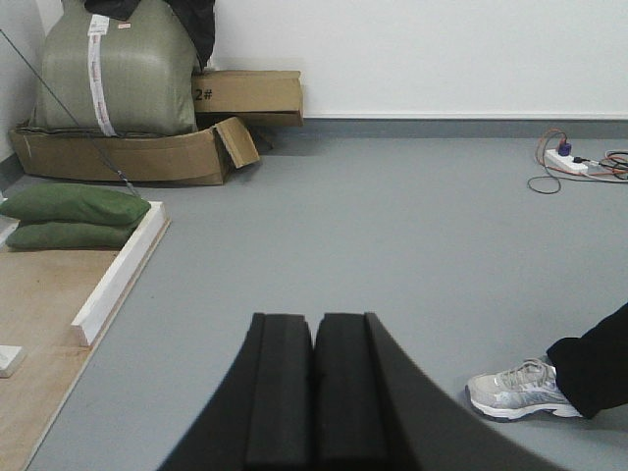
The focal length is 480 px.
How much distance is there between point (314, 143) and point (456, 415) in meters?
2.46

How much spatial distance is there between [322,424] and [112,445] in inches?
46.43

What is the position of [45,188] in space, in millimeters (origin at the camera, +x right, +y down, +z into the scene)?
(-914, -106, 1684)

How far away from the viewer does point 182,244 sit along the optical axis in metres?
1.75

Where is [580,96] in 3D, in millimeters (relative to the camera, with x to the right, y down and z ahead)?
(1293, -596, 2378)

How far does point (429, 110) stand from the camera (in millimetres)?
2467

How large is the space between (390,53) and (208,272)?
54.70 inches

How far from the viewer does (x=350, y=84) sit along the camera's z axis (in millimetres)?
2418

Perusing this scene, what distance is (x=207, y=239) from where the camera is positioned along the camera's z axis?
176.8cm

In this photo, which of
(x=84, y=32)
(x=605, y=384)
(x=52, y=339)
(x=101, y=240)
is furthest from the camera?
(x=84, y=32)

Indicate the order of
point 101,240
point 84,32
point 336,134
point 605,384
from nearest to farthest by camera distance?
point 605,384
point 101,240
point 84,32
point 336,134

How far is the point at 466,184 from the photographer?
2.10 metres

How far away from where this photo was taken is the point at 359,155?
236.6 centimetres

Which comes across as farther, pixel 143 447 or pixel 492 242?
pixel 492 242

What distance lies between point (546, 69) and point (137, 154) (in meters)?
1.89

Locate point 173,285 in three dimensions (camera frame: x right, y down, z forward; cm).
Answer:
(-44.3, 20.8, 155.4)

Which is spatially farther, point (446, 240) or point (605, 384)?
point (446, 240)

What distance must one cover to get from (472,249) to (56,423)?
132.5 cm

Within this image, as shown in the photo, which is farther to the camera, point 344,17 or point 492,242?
point 344,17

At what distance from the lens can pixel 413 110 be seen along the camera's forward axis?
2.47 meters

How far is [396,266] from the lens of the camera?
1620mm

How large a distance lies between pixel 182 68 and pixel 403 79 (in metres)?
1.05

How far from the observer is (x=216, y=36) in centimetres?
233.1
